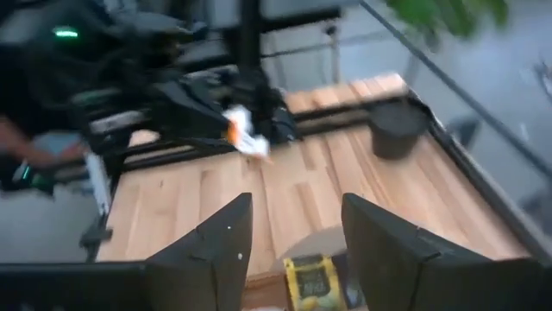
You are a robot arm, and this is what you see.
does pixel [109, 161] sit closer to the lens than pixel [540, 143] does
Return a boolean. true
Tell me the distance between the camera and pixel [38, 47]. Answer in centimeters. Number only. 22.9
Which of the two, pixel [169, 165] or pixel [525, 199], is further from the camera? pixel [525, 199]
How far does pixel [399, 163] lie from the point of view of this shot? Answer in centimeters. Number only. 58.0
Camera distance of pixel [263, 34]? Answer in centimeters. Number only. 52.3
Distance from pixel [38, 47] to pixel [263, 34]? Answer in centimeters. Number only. 36.9
